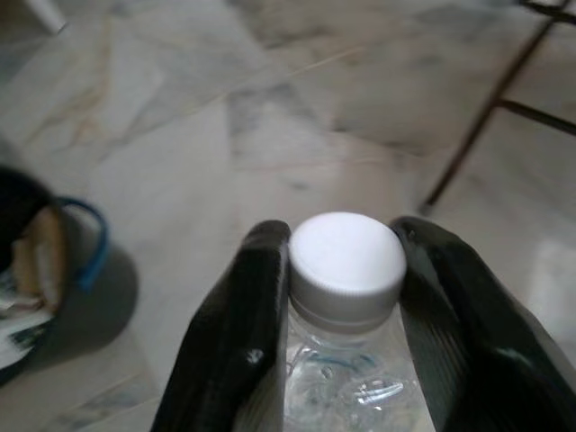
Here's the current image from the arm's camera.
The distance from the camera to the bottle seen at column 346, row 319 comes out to 8.2 cm.
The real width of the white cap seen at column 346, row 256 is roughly 2.5 cm.
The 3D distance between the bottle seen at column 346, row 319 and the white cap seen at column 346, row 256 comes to 1.4 cm.
